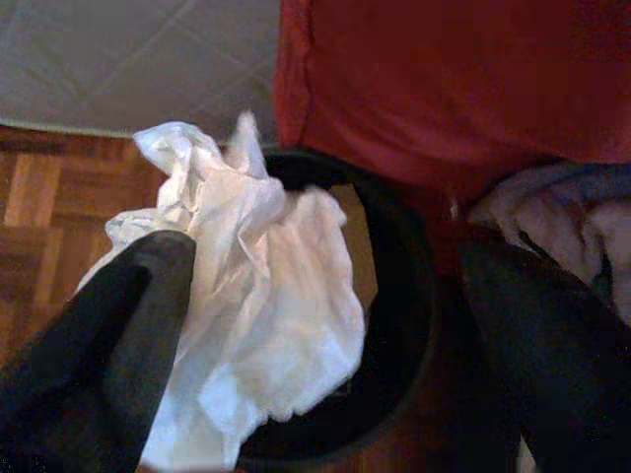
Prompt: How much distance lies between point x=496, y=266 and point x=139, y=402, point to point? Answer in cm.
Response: Straight line: 7.7 cm.

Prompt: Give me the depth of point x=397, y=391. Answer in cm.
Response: It's roughly 36.0 cm from the lens.

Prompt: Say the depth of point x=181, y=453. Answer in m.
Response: The depth is 0.101 m.

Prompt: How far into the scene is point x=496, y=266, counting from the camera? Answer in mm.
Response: I'd say 87 mm.

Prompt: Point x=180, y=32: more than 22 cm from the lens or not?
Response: Yes.

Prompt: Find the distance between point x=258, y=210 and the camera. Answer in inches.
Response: I'd say 4.6 in.

